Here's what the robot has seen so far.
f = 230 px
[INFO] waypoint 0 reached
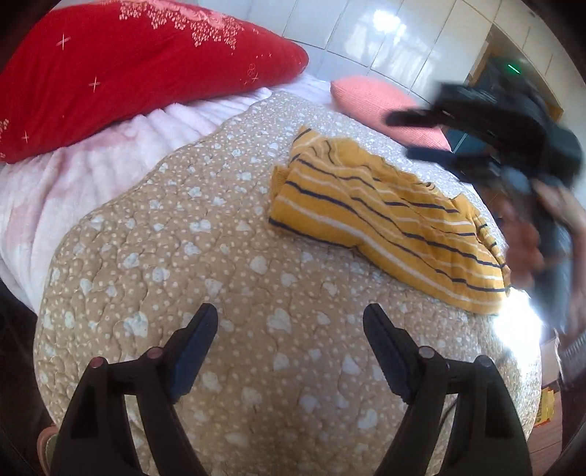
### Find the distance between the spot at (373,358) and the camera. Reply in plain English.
The z-distance from the camera to the spot at (373,358) is 14.9 centimetres.

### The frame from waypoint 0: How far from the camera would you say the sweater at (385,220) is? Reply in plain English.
Seen from the camera, the sweater at (385,220) lies at a depth of 22.7 centimetres.

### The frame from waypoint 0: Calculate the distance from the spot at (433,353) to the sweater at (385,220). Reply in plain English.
Straight-line distance, the spot at (433,353) to the sweater at (385,220): 18.0 centimetres.

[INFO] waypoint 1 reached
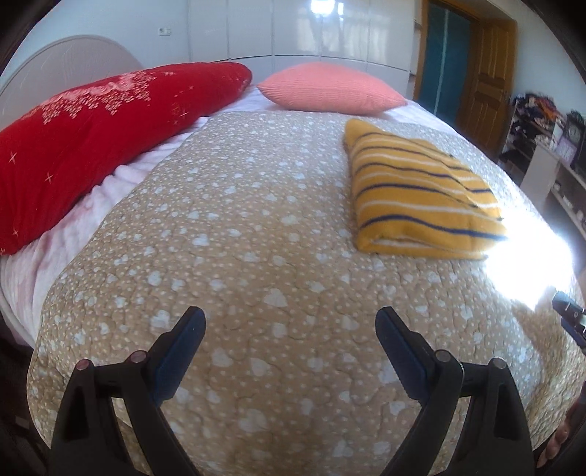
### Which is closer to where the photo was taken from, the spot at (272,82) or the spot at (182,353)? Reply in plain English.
Comparing the spot at (272,82) and the spot at (182,353), the smaller distance from the camera belongs to the spot at (182,353).

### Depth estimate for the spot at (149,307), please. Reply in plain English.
The spot at (149,307) appears at a camera distance of 15.5 centimetres.

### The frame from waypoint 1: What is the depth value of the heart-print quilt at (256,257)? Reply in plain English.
The depth of the heart-print quilt at (256,257) is 20.1 centimetres.

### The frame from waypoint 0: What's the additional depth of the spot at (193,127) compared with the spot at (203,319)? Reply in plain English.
Compared with the spot at (203,319), the spot at (193,127) is farther from the lens by 18.7 centimetres.

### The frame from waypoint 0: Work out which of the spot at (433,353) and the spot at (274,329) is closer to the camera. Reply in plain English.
Weighing the spot at (433,353) against the spot at (274,329) for camera distance, the nearer is the spot at (433,353).

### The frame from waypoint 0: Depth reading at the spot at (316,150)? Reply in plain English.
Along the camera's viewing axis, the spot at (316,150) is 25.7 centimetres out.

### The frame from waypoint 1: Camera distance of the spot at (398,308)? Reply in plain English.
The range from the camera to the spot at (398,308) is 16.0 centimetres.

